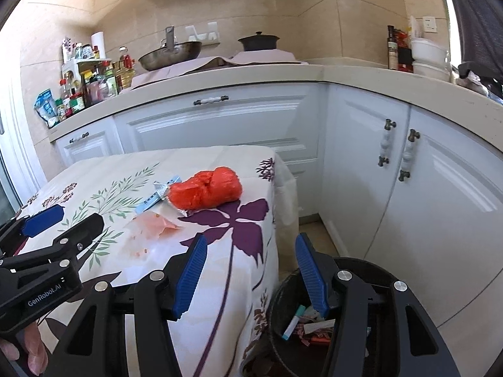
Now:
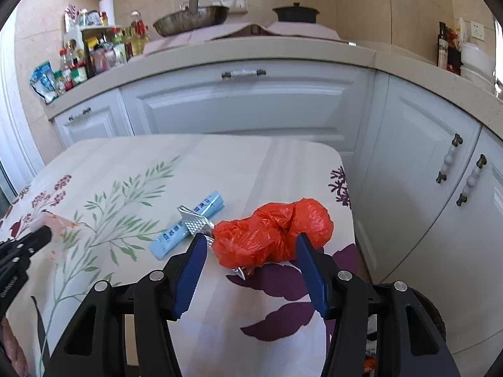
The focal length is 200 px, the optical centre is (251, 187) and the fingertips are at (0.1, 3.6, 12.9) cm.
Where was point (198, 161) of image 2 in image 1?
[171, 164]
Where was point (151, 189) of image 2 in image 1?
[139, 183]
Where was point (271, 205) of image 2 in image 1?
[201, 172]
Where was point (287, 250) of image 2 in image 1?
[210, 196]
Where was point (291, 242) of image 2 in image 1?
[211, 190]
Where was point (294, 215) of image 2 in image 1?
[212, 175]
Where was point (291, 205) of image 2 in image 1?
[211, 171]
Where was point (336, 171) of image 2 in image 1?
[265, 160]
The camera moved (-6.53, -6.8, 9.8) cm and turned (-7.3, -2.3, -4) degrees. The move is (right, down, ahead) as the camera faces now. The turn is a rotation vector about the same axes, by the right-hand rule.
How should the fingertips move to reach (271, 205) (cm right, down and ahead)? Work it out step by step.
Match in image 1: (201, 172)
Lens distortion: small
Without the rotation = (201, 172) rotated by (7.3, 2.3, 4) degrees = (211, 143)
Parallax in y = 143 - 205 = -62 px
Pixels from centre = 143 - 187 = -44 px
Depth = (focal length · move down - pixels from centre · move ahead) / parallax = (200 · (-6.8) - (-44) · 9.8) / (-62) = (-1360 - (-431.2)) / (-62) = -928.8 / (-62) = 15.0 cm
Right of the camera = (x - centre x) · depth / focal length = (271 - 251) · 15.0 / 200 = 1.5 cm
Down from the camera = (y - centre y) · depth / focal length = (205 - 187) · 15.0 / 200 = 1.4 cm
Offset = (right, down, depth) - fingertips = (1.5, 1.4, 15.0) - (0.1, 3.6, 12.9) = (1.4, -2.2, 2.1) cm
Between the fingers? no
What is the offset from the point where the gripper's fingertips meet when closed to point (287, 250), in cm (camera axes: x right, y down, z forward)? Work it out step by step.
Match in image 1: (210, 196)
Lens distortion: small
Without the rotation = (210, 196) rotated by (7.3, 2.3, 4) degrees = (219, 168)
Parallax in y = 168 - 250 = -82 px
Pixels from centre = 168 - 187 = -19 px
Depth = (focal length · move down - pixels from centre · move ahead) / parallax = (200 · (-6.8) - (-19) · 9.8) / (-82) = (-1360 - (-186.2)) / (-82) = -1173.8 / (-82) = 14.3 cm
Right of the camera ≈ 2.7 cm
Down from the camera ≈ 4.7 cm
Offset = (right, down, depth) - fingertips = (2.7, 4.7, 14.3) - (0.1, 3.6, 12.9) = (2.6, 1.1, 1.4) cm
Between the fingers? maybe
